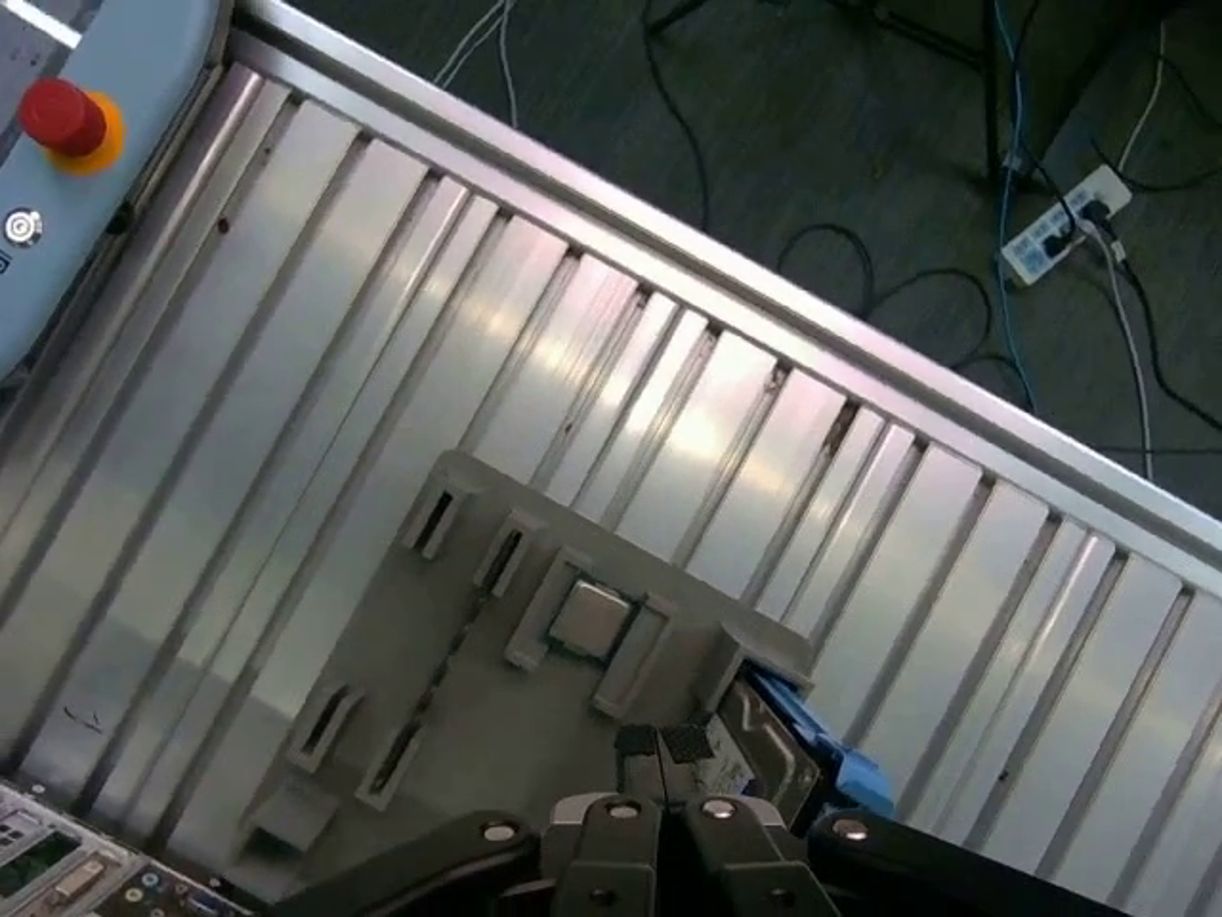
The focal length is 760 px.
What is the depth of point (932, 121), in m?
1.238
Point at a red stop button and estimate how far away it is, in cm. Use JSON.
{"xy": [67, 119], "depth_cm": 31.4}
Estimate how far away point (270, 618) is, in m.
0.371
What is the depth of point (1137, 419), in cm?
125.0
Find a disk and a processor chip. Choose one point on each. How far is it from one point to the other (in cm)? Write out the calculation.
Disk: at (764, 751), depth ~ 26.3 cm
Processor chip: at (589, 616), depth ~ 35.8 cm
Gap across the image ~ 7.0 cm
Depth gap = 35.8 - 26.3 = 9.5 cm
Distance = sqrt(gap across the image**2 + depth gap**2) = sqrt(7.0**2 + 9.5**2) = 11.8 cm
